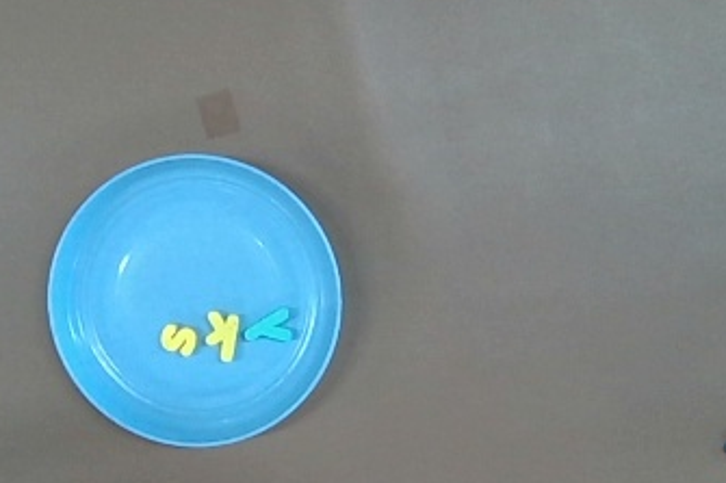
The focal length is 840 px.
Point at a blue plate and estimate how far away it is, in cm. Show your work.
Pixel: (193, 286)
Endpoints: (48, 299), (341, 299)
Span in pixels = 341 - 48 = 293 px
Actual span ~ 19.8 cm
Depth = focal length * actual span / span in pixels = 840 * 19.8 / 293 = 56.8 cm
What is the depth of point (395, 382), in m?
0.594
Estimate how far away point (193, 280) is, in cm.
58.6
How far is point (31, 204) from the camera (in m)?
0.587
